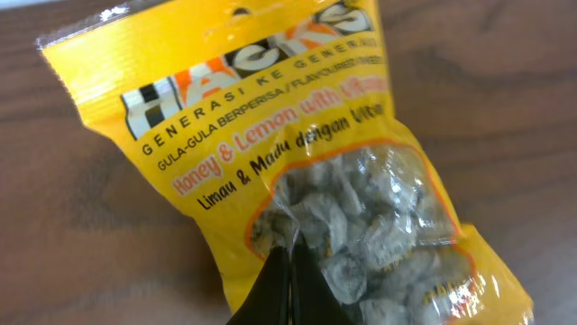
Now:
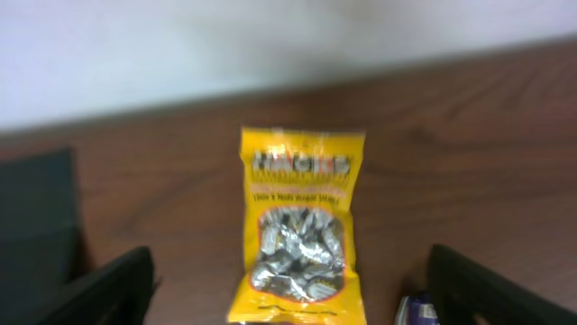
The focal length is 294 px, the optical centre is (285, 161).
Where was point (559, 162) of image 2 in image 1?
out of view
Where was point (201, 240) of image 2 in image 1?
out of view
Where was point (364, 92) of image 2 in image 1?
out of view
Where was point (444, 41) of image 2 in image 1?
out of view
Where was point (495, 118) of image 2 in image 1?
[560, 29]
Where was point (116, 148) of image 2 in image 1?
out of view
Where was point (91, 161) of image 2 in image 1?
out of view
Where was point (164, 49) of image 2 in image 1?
out of view
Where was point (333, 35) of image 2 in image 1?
out of view
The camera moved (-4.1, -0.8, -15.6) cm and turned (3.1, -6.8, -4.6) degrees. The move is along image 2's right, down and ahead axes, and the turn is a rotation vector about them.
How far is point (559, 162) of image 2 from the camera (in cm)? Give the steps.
Match in image 1: out of view, so can't triangulate
Estimated depth: about 29.6 cm
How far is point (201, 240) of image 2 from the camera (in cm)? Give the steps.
Match in image 1: out of view, so can't triangulate
Estimated depth: about 26.8 cm
